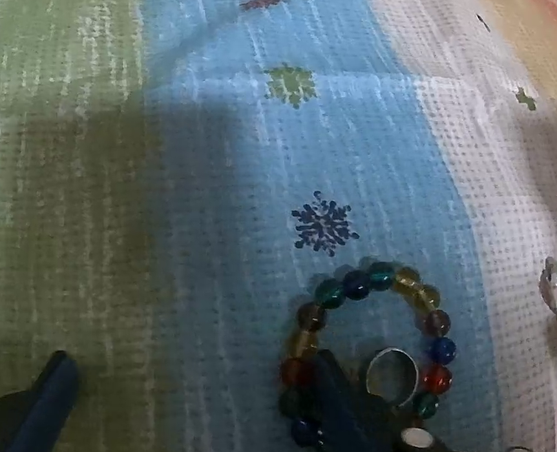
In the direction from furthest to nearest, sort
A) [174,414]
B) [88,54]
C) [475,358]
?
1. [88,54]
2. [475,358]
3. [174,414]

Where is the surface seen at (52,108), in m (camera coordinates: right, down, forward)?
(-0.087, -0.049, 0.135)

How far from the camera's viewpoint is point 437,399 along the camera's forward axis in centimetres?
11.8

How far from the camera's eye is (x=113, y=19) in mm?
160

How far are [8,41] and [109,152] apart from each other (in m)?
0.096

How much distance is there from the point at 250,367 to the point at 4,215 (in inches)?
3.90

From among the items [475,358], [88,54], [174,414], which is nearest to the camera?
[174,414]

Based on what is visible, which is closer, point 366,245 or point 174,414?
point 174,414

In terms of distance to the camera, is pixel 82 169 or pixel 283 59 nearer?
pixel 82 169

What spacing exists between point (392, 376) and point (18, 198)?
0.143 m

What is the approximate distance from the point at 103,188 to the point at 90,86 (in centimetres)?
5.0

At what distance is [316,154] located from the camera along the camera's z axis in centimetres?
14.5

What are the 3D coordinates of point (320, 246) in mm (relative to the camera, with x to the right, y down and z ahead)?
(14, 7, 132)

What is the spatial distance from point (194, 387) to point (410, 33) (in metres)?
0.192

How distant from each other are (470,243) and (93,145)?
0.146m

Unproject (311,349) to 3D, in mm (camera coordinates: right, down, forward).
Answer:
(11, 37, 119)

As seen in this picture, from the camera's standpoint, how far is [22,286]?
10.7 centimetres

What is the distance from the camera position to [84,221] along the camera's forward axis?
0.120 metres

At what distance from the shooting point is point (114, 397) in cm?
10.1

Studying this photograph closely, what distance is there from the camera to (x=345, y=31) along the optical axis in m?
0.174

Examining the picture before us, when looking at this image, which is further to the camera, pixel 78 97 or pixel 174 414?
pixel 78 97

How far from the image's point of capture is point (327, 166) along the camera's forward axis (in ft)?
0.473

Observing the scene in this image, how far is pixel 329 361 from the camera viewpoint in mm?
107
